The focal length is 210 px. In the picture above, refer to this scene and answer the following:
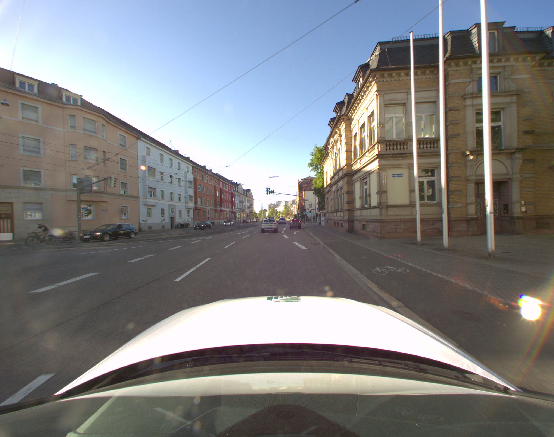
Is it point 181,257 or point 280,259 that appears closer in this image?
point 280,259

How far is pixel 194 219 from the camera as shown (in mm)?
50709

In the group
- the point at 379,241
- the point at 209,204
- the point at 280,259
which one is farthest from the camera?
the point at 209,204

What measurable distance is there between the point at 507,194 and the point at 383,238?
7.26 meters

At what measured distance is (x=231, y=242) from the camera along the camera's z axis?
13.1 m

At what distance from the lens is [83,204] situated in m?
24.8

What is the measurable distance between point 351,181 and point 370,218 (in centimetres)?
485

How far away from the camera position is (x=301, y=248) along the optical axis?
33.3 ft

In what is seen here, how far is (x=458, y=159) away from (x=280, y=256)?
39.0ft

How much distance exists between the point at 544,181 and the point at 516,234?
165 inches

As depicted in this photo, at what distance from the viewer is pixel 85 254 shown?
907 centimetres

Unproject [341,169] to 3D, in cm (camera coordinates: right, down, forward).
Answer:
(577, -445, 1971)

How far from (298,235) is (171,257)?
39.1ft

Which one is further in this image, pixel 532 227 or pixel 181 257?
pixel 532 227

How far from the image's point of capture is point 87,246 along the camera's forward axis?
12.1m

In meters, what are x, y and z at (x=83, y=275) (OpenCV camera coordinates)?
(-5.35, 1.55, 5.61)

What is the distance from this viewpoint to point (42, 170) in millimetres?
22197

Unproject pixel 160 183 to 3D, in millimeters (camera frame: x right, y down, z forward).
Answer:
(-21970, -6157, 37770)

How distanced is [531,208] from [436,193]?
4.72 metres

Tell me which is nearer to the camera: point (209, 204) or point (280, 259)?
point (280, 259)

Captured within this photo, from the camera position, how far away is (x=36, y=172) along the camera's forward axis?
2196cm

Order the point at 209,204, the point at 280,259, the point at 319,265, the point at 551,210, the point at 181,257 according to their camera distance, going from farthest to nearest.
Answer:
the point at 209,204 > the point at 551,210 > the point at 181,257 > the point at 280,259 > the point at 319,265

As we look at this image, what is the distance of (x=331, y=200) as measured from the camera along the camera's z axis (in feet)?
83.1
